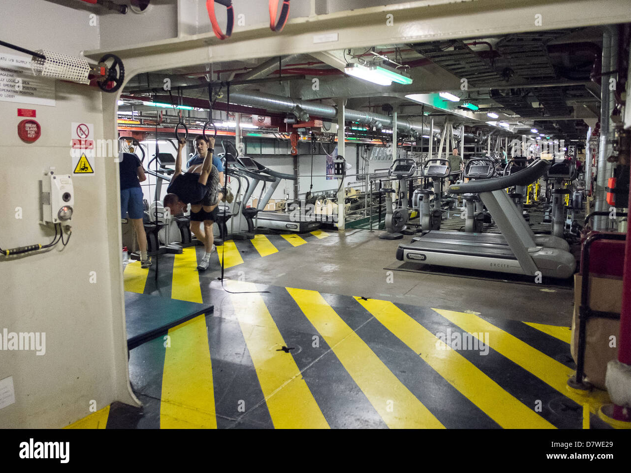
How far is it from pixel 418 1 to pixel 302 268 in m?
5.27

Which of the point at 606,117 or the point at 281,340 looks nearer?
the point at 281,340

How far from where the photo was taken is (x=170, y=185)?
5.82m

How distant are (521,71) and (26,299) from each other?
623 centimetres

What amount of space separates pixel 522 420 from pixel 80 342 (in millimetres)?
2896

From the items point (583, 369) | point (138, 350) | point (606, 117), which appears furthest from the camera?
point (606, 117)

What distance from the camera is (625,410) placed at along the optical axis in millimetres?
2712

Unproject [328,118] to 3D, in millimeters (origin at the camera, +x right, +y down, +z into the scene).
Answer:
(330, -2919, 10922)

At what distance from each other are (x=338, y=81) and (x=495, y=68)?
12.7 ft

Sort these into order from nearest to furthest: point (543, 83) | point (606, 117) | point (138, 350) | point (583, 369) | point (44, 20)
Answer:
point (44, 20), point (583, 369), point (138, 350), point (606, 117), point (543, 83)

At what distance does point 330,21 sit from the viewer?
2.33m

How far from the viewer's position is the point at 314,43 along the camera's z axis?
8.04ft

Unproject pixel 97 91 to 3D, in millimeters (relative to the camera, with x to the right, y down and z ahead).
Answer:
(-1408, -939, 2858)

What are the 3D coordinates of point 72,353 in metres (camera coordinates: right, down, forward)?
(-1.55, 0.75, 2.82)

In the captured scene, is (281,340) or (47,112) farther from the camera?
(281,340)

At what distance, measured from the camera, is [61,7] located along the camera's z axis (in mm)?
2606

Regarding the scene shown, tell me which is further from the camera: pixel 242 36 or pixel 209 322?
pixel 209 322

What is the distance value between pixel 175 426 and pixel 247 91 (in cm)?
642

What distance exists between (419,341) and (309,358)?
108 cm

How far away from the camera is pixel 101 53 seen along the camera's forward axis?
2762 mm

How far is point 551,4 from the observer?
6.66ft

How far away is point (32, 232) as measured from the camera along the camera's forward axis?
2.59m
